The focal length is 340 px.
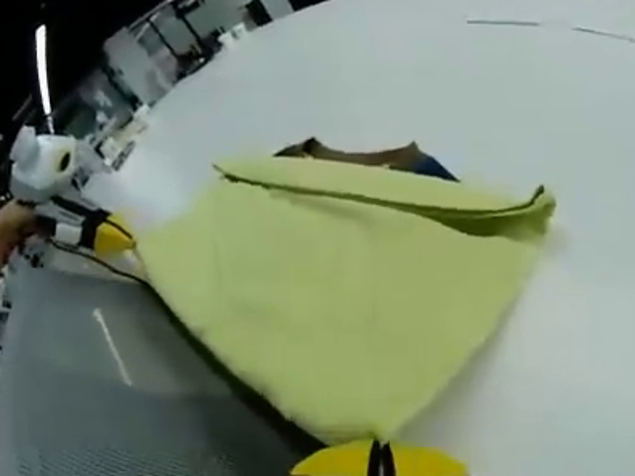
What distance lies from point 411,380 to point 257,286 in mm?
137

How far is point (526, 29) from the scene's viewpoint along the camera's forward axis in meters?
0.352

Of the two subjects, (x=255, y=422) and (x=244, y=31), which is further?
(x=244, y=31)

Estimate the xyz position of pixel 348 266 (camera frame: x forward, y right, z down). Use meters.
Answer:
(0.220, 0.020, 0.019)

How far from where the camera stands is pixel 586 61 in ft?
0.840

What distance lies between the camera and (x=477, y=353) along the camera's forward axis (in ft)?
0.493

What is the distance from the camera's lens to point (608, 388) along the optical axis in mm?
103

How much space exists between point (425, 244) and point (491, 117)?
149 mm

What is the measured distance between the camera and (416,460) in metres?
0.081

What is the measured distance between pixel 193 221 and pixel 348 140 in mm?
196

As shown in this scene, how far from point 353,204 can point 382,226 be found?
0.123 ft

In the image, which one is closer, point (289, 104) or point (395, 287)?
point (395, 287)

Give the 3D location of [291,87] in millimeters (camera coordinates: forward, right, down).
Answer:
(534, -53, -254)

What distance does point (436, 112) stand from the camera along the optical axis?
11.64 inches

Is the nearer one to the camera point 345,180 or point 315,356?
point 315,356

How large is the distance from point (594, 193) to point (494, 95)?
15.4 cm

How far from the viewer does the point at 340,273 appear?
0.220 metres

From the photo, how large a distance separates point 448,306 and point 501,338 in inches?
1.33

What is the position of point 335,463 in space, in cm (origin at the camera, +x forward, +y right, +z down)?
(8.4, 0.3, 6.6)

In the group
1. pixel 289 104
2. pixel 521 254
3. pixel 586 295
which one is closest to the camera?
pixel 586 295

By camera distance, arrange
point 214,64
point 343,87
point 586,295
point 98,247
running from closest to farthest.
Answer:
point 586,295
point 98,247
point 343,87
point 214,64

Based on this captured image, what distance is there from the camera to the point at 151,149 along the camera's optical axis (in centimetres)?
83.0

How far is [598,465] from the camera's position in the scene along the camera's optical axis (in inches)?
3.34
